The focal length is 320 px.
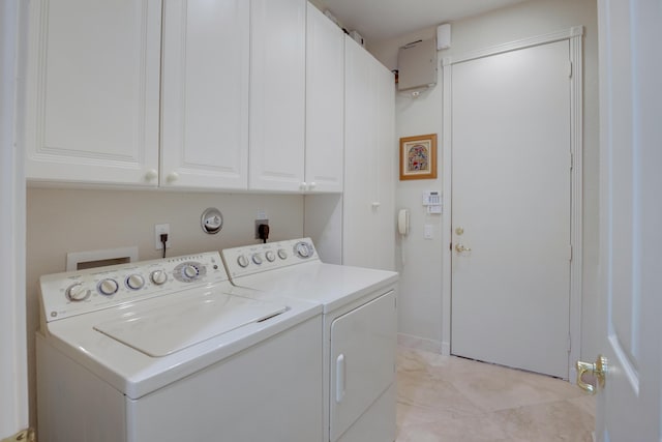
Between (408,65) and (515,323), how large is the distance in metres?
2.27

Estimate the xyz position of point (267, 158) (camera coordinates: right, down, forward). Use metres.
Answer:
(-0.31, -0.30, 1.57)

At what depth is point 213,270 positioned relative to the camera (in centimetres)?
148

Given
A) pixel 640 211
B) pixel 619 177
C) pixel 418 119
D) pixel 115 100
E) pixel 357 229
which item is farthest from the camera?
pixel 418 119

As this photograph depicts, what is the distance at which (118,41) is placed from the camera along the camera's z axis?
1018mm

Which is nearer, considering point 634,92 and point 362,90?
point 634,92

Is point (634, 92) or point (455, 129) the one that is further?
point (455, 129)

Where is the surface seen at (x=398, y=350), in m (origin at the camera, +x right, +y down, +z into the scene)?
(0.60, 1.15, 2.89)

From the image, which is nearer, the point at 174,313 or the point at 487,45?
the point at 174,313

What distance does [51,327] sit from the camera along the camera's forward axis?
959 millimetres

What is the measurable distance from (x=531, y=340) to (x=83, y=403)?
272 cm

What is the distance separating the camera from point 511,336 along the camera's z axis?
2510 millimetres

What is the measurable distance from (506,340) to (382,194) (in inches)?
58.8

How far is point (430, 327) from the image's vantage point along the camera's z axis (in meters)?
2.84

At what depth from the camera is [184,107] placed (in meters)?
1.20

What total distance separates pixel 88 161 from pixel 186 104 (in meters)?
0.40

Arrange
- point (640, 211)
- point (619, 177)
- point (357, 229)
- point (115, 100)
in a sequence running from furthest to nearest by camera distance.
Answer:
point (357, 229) → point (115, 100) → point (619, 177) → point (640, 211)

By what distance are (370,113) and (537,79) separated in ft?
4.05

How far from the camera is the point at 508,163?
2479mm

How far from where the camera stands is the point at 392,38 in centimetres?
294

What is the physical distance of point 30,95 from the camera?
83cm

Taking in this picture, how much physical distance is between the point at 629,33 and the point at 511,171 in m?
2.11

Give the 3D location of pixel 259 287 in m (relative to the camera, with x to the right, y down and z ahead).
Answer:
(-0.32, 0.30, 1.46)
